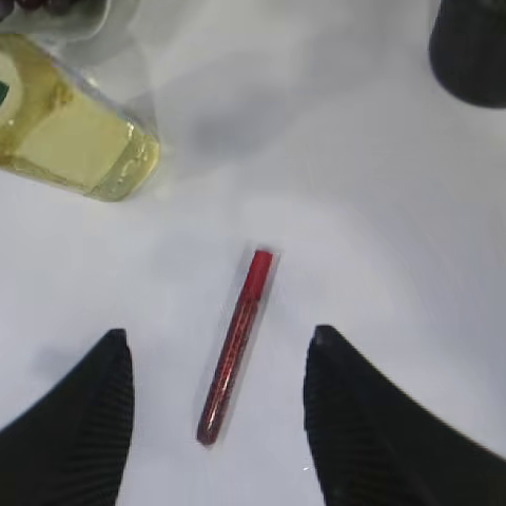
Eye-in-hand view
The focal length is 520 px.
Q1. If this photo were flipped horizontally, which side of the glue at column 236, row 349 would the bottle at column 30, row 117 appear on, left or right?
A1. Right.

Q2. To check whether a tray fits between them, you run a ruler from the glue at column 236, row 349 toward the bottle at column 30, row 117. Which way in the picture does it point, left or right?
A2. Left.

